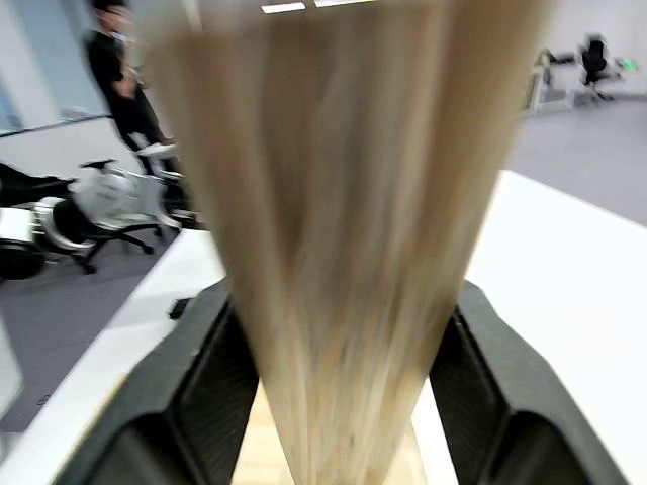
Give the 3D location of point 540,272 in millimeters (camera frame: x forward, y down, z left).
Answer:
(365, 18, -243)

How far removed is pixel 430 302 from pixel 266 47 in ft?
0.17

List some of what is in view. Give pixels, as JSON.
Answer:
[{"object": "leg", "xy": [354, 202]}]

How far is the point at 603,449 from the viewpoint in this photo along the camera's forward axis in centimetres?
4.5

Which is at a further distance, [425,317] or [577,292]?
[577,292]

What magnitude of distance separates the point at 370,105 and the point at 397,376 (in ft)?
0.18

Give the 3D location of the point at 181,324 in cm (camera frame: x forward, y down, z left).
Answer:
(6.3, 1.4, 3.1)

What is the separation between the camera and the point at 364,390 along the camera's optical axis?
2.79 inches

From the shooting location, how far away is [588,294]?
1.051 feet

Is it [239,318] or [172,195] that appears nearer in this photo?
[239,318]

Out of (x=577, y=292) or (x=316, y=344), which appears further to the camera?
(x=577, y=292)

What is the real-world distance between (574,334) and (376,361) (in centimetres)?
30.1

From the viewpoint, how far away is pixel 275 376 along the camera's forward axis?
0.228ft

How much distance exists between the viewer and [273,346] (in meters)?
0.07

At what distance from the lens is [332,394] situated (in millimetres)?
72

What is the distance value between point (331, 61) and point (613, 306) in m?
0.38

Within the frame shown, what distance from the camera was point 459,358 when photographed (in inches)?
2.37

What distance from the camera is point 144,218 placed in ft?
1.17
